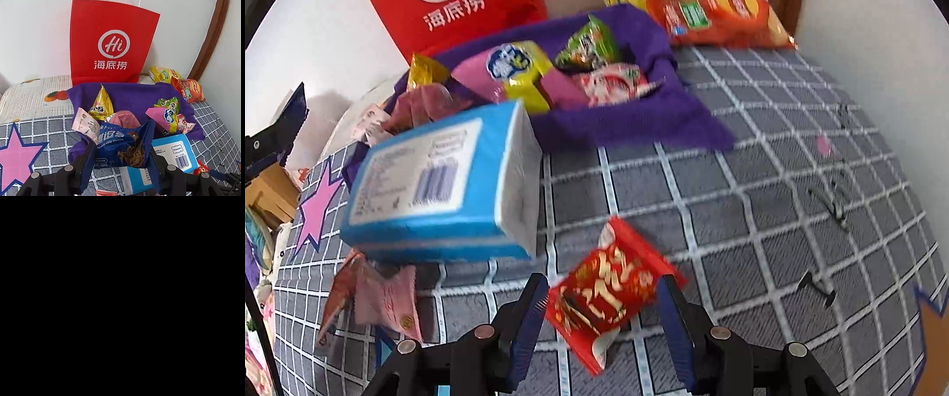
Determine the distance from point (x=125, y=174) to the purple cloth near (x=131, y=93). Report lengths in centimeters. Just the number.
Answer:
25.4
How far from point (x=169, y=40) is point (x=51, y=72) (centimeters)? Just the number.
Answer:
51.6
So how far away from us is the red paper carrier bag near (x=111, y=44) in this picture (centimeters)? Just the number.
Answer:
28.6
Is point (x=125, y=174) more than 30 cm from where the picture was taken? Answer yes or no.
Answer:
no
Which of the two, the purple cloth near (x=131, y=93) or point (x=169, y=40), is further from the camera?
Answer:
point (x=169, y=40)
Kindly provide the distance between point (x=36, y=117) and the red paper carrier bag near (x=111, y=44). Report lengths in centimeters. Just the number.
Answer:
26.9
